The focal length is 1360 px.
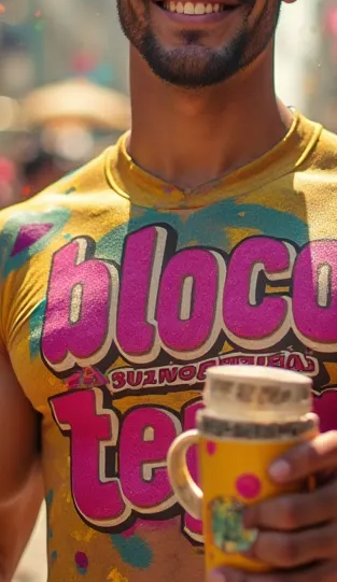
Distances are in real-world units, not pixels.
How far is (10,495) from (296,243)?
0.70 metres

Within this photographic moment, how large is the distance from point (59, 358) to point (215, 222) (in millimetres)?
370

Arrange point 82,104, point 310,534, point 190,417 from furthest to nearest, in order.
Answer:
1. point 82,104
2. point 190,417
3. point 310,534

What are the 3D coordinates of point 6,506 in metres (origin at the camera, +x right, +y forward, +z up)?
(-0.30, 2.55, -0.39)

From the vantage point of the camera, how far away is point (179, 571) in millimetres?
2290

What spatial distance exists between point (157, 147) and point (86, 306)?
38 cm

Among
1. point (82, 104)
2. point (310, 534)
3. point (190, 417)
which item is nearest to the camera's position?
point (310, 534)

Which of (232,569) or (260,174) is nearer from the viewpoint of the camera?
(232,569)

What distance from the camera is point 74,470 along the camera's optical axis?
2387 mm

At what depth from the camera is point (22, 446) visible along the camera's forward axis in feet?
8.16

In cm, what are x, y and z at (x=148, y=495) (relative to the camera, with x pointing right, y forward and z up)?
(-3, 232, -34)

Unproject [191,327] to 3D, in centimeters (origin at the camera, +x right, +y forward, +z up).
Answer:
(4, 232, -6)

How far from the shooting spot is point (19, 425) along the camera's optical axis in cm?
247

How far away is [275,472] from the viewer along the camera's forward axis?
1.59 m

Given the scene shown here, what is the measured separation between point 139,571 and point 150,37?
37.1 inches

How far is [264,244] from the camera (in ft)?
7.74

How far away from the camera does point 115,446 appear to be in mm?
2345

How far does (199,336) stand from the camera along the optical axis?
7.56 ft

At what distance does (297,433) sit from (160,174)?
1050mm

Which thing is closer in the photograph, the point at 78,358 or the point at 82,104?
the point at 78,358

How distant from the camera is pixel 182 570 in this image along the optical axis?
229 cm

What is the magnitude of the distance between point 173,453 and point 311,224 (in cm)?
73

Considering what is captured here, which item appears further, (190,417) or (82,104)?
(82,104)
